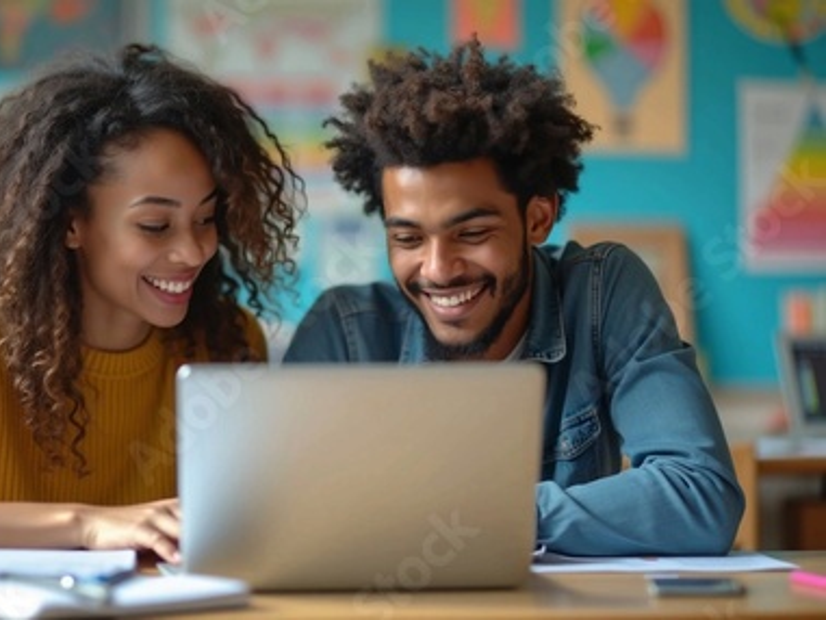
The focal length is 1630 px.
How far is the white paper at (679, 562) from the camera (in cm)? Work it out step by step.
Edges: (531, 564), (790, 562)
Actual span ≈ 28.4 cm
Span in the image = √((790 - 531)² + (564 - 562)²) = 259 px
Distance from the camera = focal length · actual span / span in the image = 1630 · 28.4 / 259 = 178.7 cm
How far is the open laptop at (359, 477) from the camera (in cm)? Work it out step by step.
Edges: (177, 477), (539, 474)
Actual span ≈ 34.3 cm
Span in the image = √((539 - 177)² + (477 - 474)²) = 362 px
Distance from the camera = focal length · actual span / span in the image = 1630 · 34.3 / 362 = 154.4 cm
